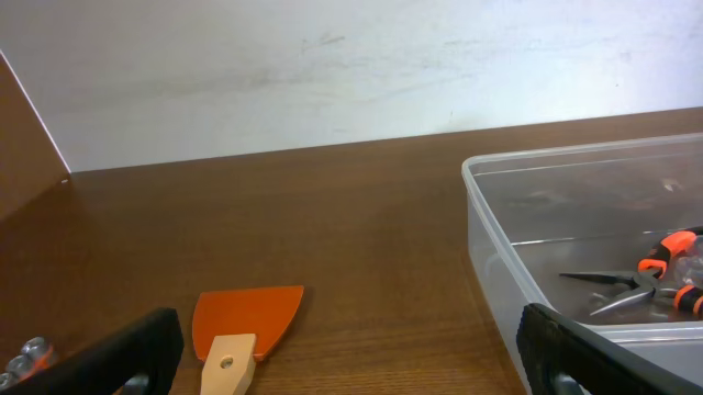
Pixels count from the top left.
Operator: What about the pliers at 643,279, within 43 centimeters of the jaw tips?
Robot: yes
